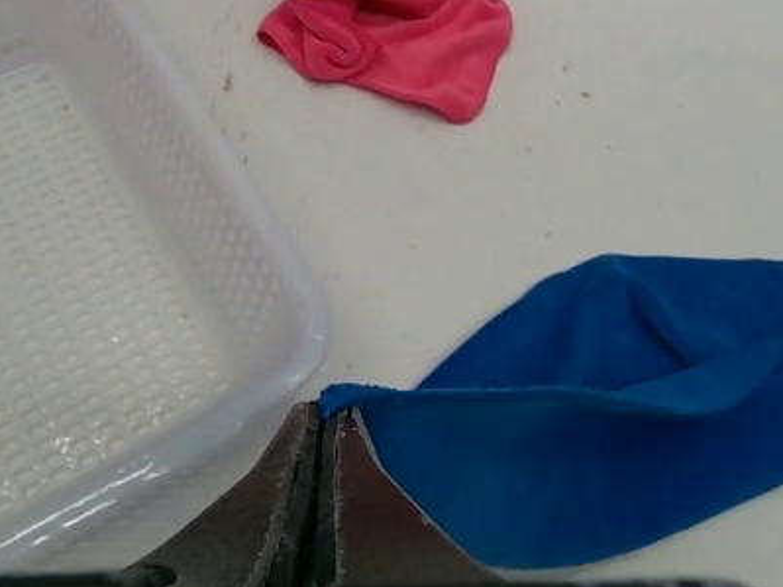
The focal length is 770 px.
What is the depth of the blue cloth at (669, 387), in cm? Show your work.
Actual size: about 16.1 cm
Opposite edges: (609, 256), (725, 508)
Size in pixels = sqrt((725 - 609)^2 + (508 - 256)^2) = 277 px
Depth = focal length * actual size / size in pixels = 770 * 16.1 / 277 = 44.8 cm
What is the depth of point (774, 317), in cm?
47.8
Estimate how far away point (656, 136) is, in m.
0.543
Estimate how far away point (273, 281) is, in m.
0.363
